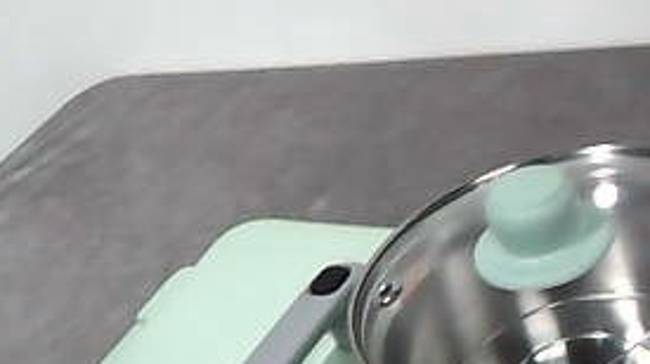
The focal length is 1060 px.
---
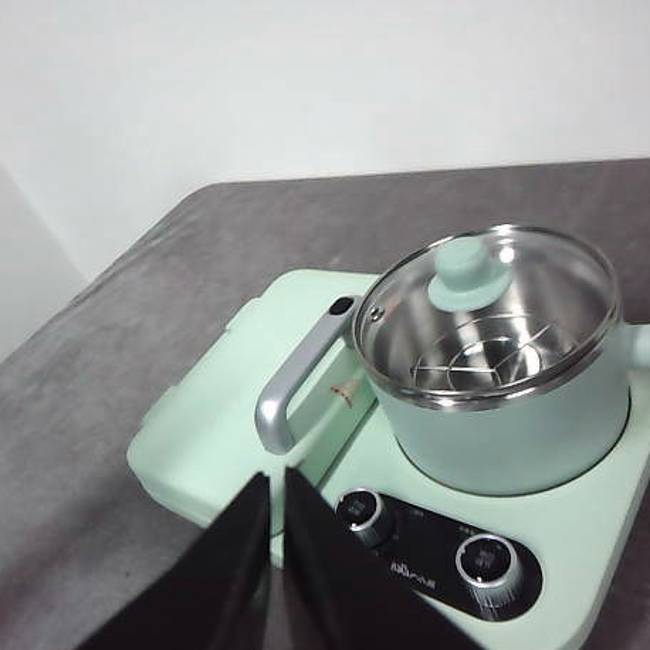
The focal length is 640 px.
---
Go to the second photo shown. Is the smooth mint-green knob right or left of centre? right
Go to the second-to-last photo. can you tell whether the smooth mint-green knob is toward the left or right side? right
